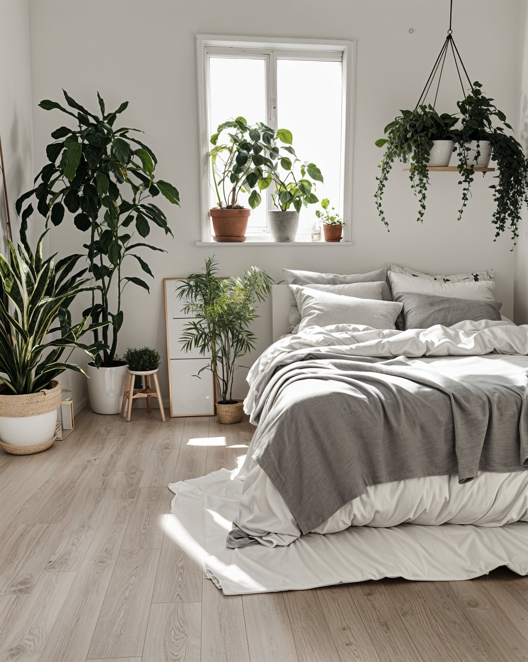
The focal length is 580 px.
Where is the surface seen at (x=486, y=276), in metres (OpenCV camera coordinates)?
(1.64, -0.40, 4.27)

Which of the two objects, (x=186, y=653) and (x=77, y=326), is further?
(x=77, y=326)

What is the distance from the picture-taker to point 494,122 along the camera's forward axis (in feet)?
13.9

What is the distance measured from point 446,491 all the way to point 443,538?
7.0 inches

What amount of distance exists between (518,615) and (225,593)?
3.10 feet

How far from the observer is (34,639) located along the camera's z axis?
173 centimetres

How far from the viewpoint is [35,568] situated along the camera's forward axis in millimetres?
2105

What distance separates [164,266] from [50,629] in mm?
2731

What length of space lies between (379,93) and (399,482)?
119 inches

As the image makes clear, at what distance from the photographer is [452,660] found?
5.36ft

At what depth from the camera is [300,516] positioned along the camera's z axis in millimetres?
2162

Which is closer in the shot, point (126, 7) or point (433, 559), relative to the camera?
point (433, 559)

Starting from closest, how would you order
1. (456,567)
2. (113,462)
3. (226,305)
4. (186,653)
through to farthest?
1. (186,653)
2. (456,567)
3. (113,462)
4. (226,305)

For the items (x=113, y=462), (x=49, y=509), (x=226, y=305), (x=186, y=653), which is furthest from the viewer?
(x=226, y=305)

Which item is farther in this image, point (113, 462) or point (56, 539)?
point (113, 462)

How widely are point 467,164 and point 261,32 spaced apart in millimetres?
1683

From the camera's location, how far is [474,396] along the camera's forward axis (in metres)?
2.28

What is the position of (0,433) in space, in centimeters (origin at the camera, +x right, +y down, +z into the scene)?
(-149, 58, 327)

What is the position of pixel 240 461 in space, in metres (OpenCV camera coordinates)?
(-0.13, 0.71, 3.17)

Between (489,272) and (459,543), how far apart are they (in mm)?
2630

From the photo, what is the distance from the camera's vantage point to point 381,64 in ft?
13.6

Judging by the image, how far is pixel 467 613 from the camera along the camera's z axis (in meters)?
1.85

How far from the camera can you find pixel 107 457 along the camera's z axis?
127 inches
